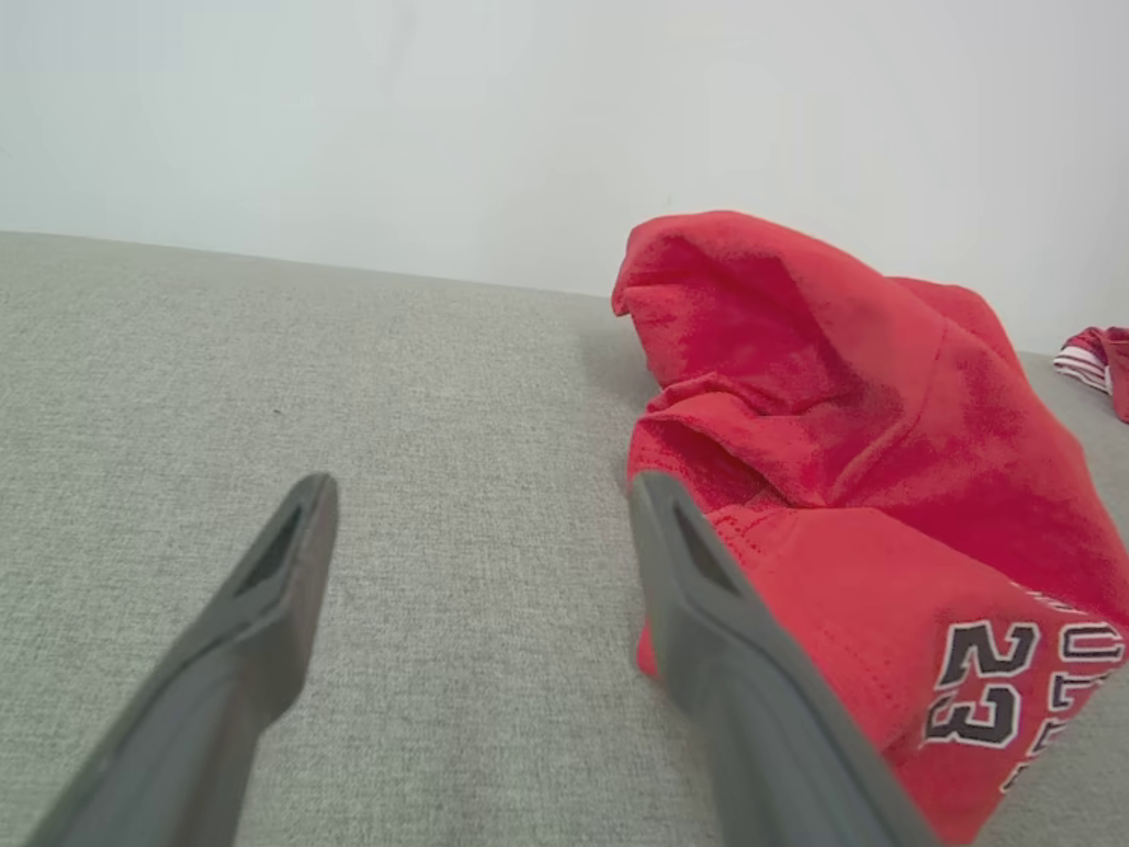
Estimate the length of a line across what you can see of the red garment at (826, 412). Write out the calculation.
Actual size ≈ 20.3 cm
Opposite edges: (660, 220), (1081, 706)
Size in pixels = √((1081 − 660)² + (706 − 220)²) = 643 px
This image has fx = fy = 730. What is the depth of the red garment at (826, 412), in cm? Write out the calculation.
Distance = focal length × actual size ÷ size in pixels = 730 × 20.3 ÷ 643 = 23.0 cm
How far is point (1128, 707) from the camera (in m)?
0.220
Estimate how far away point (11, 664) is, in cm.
17.9
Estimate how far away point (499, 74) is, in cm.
53.6
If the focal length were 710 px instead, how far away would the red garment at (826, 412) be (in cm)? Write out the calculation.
Distance = focal length × actual size ÷ size in pixels = 710 × 20.3 ÷ 643 = 22.4 cm
